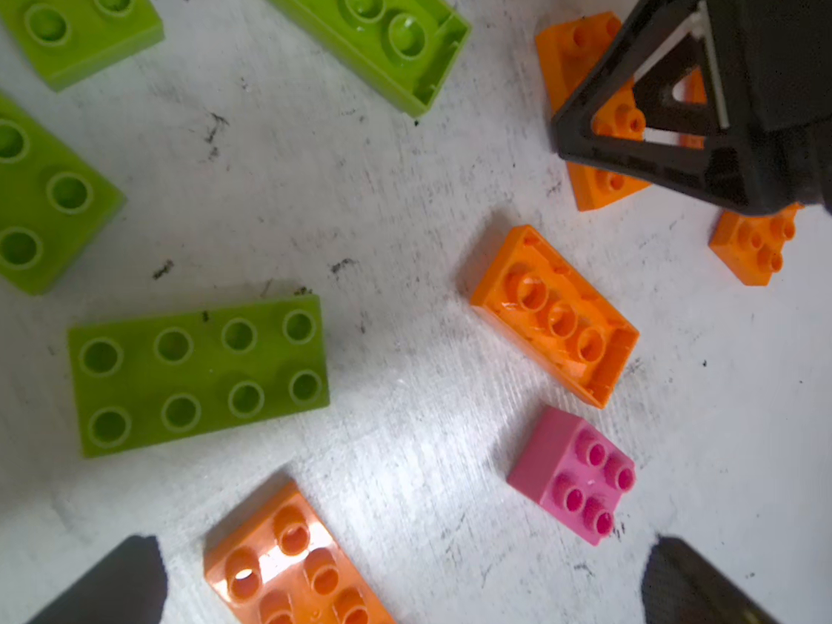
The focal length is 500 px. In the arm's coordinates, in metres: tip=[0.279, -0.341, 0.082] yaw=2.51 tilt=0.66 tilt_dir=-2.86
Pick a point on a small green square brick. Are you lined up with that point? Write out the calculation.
Small green square brick: pixel (192, 373)
Going straight down, the gripper lands at: (316, 464)
Gap right in the image ≈ -0.036 m
Gap up in the image ≈ 0.029 m
Image right, in the arm's axes = (cos(yaw), sin(yaw)) = (cos(2.51), sin(2.51)) = (-0.807, 0.590)
Image up, in the arm's axes = (-sin(yaw), cos(yaw)) = (-0.590, -0.807)
Move = gap right × image right + gap up × image up = -0.036 × (-0.807, 0.590) + 0.029 × (-0.590, -0.807) = (0.012, -0.045) m
Target = tip + move = (0.279, -0.341) + (0.012, -0.045) = (0.291, -0.386) m
Length of the move = √(0.012² + (-0.045)²) = 0.047 m
Lined up (within 0.02 m)? 0.047 ≥ 0.02, so no
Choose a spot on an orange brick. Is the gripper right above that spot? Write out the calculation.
Orange brick: pixel (533, 296)
Going straight down, the gripper lands at: (316, 464)
Gap right in the image ≈ 0.073 m
Gap up in the image ≈ 0.048 m
Image right, in the arm's axes = (cos(yaw), sin(yaw)) = (cos(2.51), sin(2.51)) = (-0.807, 0.590)
Image up, in the arm's axes = (-sin(yaw), cos(yaw)) = (-0.590, -0.807)
Move = gap right × image right + gap up × image up = 0.073 × (-0.807, 0.590) + 0.048 × (-0.590, -0.807) = (-0.087, 0.004) m
Target = tip + move = (0.279, -0.341) + (-0.087, 0.004) = (0.192, -0.337) m
Length of the move = √((-0.087)² + 0.004²) = 0.087 m
Lined up (within 0.02 m)? 0.087 ≥ 0.02, so no
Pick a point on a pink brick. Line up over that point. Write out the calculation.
Pink brick: pixel (573, 473)
Going straight down, the gripper lands at: (316, 464)
Gap right in the image ≈ 0.083 m
Gap up in the image ≈ -0.008 m
Image right, in the arm's axes = (cos(yaw), sin(yaw)) = (cos(2.51), sin(2.51)) = (-0.807, 0.590)
Image up, in the arm's axes = (-sin(yaw), cos(yaw)) = (-0.590, -0.807)
Move = gap right × image right + gap up × image up = 0.083 × (-0.807, 0.590) + (-0.008) × (-0.590, -0.807) = (-0.062, 0.055) m
Target = tip + move = (0.279, -0.341) + (-0.062, 0.055) = (0.217, -0.286) m
Length of the move = √((-0.062)² + 0.055²) = 0.083 m
Lined up to begin with (within 0.02 m)? 0.083 ≥ 0.02, so no
